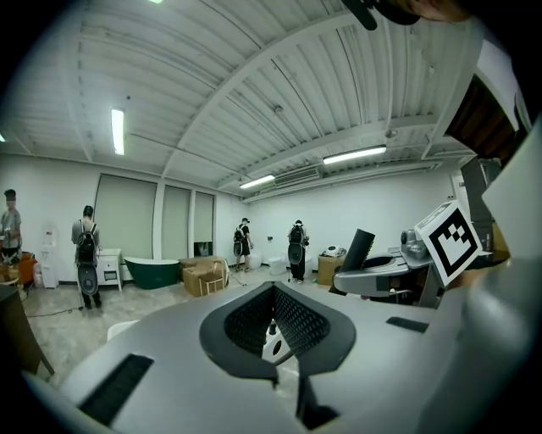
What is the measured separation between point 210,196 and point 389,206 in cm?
542.7

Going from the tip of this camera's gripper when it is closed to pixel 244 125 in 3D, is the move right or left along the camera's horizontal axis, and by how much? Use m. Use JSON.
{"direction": "left", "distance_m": 0.447}

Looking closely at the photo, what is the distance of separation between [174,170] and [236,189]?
7.109ft

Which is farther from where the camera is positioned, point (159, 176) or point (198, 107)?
point (159, 176)

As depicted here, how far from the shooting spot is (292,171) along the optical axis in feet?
10.060

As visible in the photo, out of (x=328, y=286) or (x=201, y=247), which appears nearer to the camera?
(x=328, y=286)

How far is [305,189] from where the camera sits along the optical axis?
3.944 m

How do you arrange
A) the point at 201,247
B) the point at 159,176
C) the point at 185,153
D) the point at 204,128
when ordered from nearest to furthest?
the point at 204,128 → the point at 185,153 → the point at 159,176 → the point at 201,247

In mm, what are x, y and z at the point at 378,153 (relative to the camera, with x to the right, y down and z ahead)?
(2557, -1490, 2352)

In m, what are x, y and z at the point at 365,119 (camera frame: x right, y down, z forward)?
(1.534, -1.580, 1.499)

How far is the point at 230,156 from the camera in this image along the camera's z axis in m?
2.698

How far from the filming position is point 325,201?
11.751 ft

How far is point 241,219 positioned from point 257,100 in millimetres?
4135

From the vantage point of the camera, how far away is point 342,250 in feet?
8.849

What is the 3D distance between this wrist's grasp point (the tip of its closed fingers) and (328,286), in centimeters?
309.1

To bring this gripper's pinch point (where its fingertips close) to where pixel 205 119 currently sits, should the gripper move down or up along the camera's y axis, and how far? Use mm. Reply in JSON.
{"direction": "up", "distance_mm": 1554}

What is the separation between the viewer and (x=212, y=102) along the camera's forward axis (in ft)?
3.860

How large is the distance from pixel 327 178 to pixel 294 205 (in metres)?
1.379

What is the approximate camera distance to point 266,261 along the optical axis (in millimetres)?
4492

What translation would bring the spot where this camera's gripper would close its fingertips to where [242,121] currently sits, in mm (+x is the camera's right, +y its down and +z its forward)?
(-458, -1554, 1628)

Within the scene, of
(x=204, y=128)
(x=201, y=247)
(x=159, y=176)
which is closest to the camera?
(x=204, y=128)

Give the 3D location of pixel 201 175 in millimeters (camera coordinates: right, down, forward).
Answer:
(-2076, -1213, 3491)

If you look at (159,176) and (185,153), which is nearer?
(185,153)

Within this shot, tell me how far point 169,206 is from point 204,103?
294.2cm

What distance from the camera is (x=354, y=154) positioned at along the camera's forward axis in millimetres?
1980

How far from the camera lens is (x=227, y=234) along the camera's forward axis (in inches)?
174.71

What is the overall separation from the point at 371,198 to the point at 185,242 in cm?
537.0
